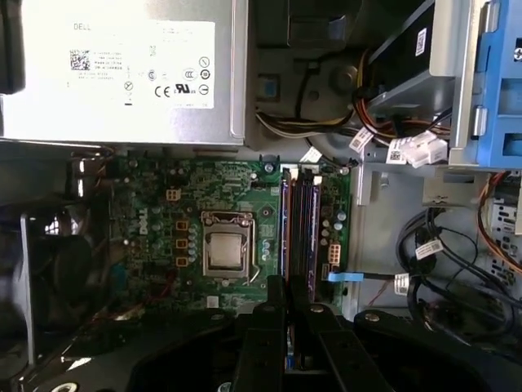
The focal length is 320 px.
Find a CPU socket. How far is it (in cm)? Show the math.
Location: (229, 232)
Endpoints: (227, 211), (227, 278)
Apparent size = 278 - 211 = 67 px
Real size ~ 6.6 cm
Depth = focal length * real size / apparent size = 320 * 6.6 / 67 = 31.5 cm
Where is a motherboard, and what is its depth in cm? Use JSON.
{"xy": [198, 226], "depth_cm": 31.7}
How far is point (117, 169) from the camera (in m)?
0.31
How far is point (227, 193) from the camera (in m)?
0.31
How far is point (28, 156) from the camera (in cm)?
20.4
